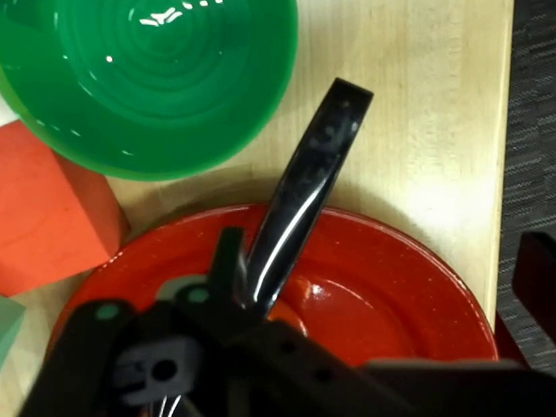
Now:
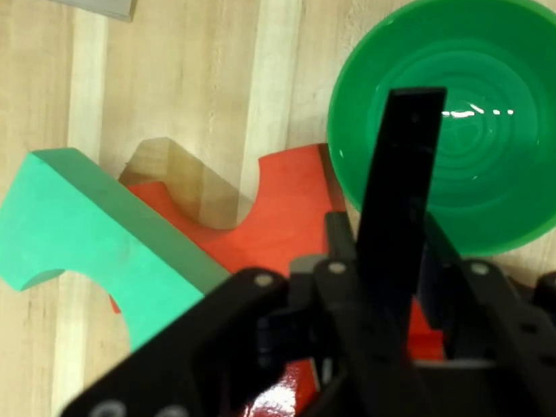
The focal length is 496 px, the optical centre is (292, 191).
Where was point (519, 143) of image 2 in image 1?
[237, 51]
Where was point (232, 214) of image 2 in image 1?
out of view
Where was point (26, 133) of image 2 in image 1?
out of view
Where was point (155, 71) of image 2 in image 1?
out of view
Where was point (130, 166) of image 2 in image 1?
out of view
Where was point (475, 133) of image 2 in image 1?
[191, 50]
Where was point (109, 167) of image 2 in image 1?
out of view
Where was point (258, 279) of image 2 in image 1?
on the gripper
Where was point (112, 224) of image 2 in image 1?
out of view
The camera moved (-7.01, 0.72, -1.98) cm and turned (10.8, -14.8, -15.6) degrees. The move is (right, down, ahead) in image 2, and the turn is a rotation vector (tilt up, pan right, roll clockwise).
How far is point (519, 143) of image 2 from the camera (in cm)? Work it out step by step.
Match in image 1: (237, 51)
Lens distortion: small
With the camera's turn undone = (237, 51) rotated by (-10.8, 14.8, 15.6) degrees = (391, 154)
Disparity in x = 391 - 519 = -128 px
Pixels from centre = 391 - 292 = 99 px
Depth = (focal length * move right - pixels from centre * move ahead) / disparity = (496 * (-7.01) - 99 * (-1.98)) / (-128) = (-3476.96 - (-196.02)) / (-128) = -3280.94 / (-128) = 25.6 cm
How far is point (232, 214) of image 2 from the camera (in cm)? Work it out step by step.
Match in image 1: out of view, so can't triangulate
Depth ~ 32.1 cm
